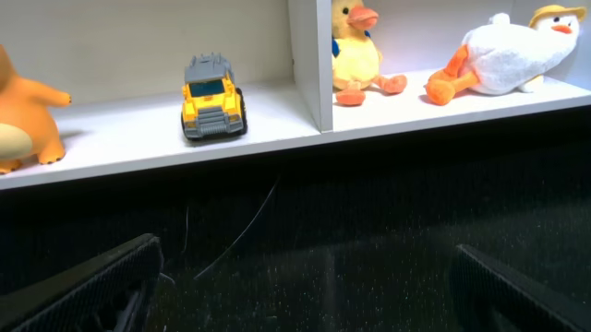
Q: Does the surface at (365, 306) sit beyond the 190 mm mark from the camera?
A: Yes
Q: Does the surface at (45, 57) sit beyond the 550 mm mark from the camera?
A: No
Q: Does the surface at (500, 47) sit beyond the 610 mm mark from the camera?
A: No
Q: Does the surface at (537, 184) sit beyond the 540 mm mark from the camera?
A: No
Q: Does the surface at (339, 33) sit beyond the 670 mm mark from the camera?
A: No
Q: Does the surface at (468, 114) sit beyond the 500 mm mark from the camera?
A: No
